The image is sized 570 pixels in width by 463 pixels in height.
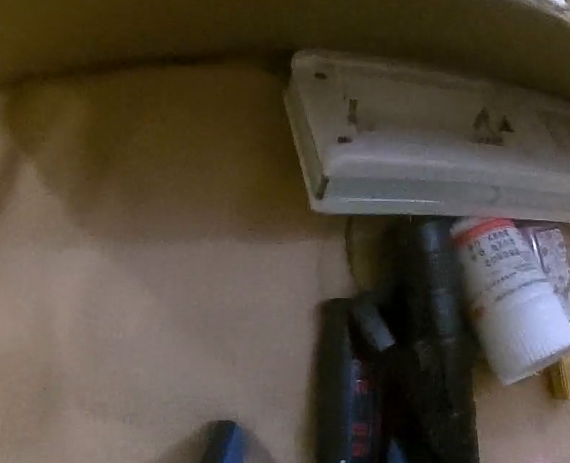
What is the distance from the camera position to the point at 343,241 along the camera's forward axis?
0.391 feet

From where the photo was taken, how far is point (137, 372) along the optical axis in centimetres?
10.5

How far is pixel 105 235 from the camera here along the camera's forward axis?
0.360ft

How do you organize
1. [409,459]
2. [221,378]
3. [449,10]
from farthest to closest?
[221,378] → [409,459] → [449,10]

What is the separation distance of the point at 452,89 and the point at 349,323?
2.80 inches

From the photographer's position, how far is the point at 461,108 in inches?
4.43

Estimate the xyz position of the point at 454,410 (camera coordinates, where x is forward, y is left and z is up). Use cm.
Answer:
(9.4, -4.0, -4.1)

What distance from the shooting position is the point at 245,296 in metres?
0.113

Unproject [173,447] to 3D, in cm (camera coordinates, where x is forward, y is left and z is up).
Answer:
(10.3, 3.0, -5.4)

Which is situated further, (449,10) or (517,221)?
(517,221)

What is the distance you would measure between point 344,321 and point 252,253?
0.029 m

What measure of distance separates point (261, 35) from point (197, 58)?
0.113ft

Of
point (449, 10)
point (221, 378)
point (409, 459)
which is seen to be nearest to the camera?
point (449, 10)

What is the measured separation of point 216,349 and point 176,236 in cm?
3.1

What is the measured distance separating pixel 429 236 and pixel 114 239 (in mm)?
80

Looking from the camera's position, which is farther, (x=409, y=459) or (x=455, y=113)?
(x=455, y=113)

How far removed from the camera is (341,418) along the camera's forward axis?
101 mm

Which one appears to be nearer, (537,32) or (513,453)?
(537,32)

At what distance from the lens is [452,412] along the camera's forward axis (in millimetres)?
93

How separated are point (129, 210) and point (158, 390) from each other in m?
0.047

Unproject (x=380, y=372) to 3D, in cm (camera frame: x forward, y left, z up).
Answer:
(10.4, -2.4, -3.5)

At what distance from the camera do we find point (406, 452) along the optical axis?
0.090 meters

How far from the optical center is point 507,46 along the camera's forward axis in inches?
2.94
